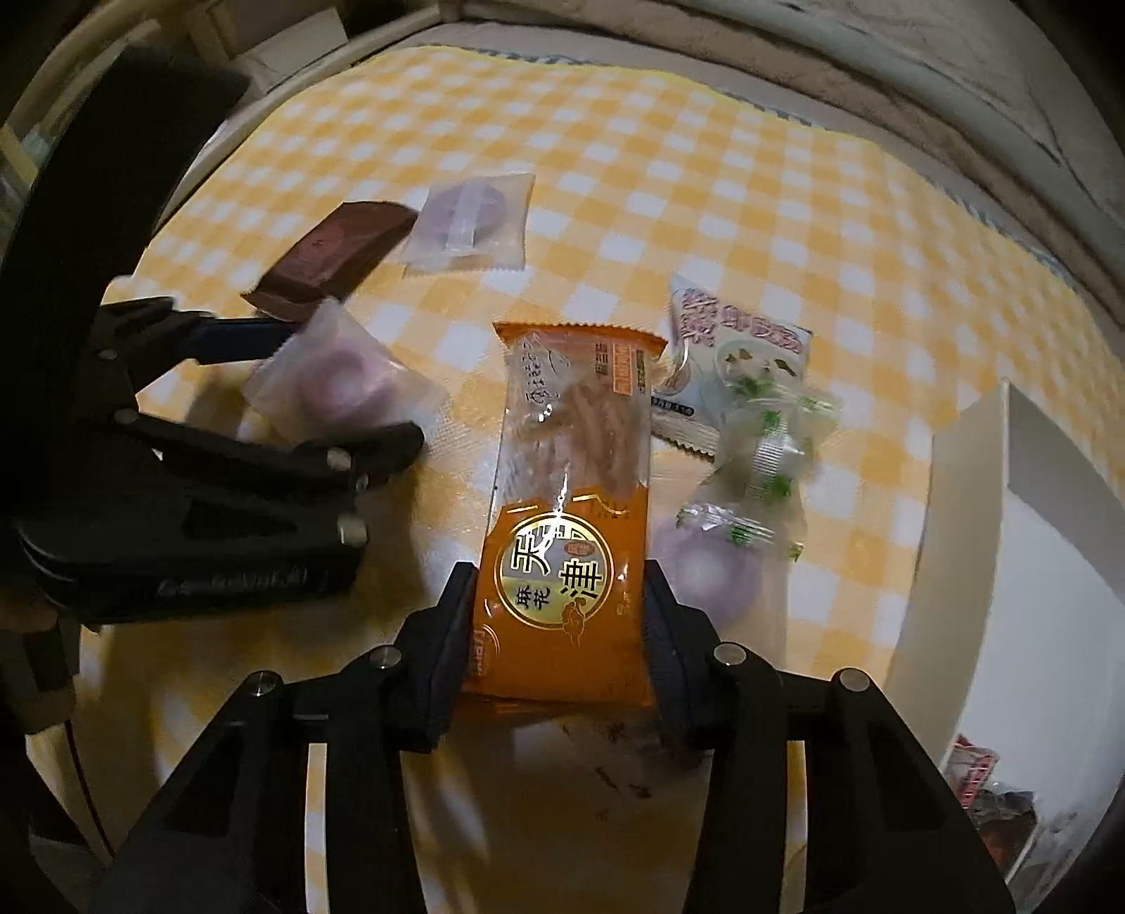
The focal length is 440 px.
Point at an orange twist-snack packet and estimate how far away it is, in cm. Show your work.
Pixel: (569, 533)
Opposite edges: (490, 510), (646, 516)
Apparent size = sqrt((646 - 490)**2 + (516 - 510)**2) = 156 px
Physical size ~ 4.3 cm
Distance from the camera = focal length * physical size / apparent size = 440 * 4.3 / 156 = 12.1 cm
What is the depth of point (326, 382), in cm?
15.3
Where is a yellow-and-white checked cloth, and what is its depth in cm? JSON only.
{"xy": [703, 176], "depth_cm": 19.5}
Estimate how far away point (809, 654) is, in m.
0.116
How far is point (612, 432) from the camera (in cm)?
12.3
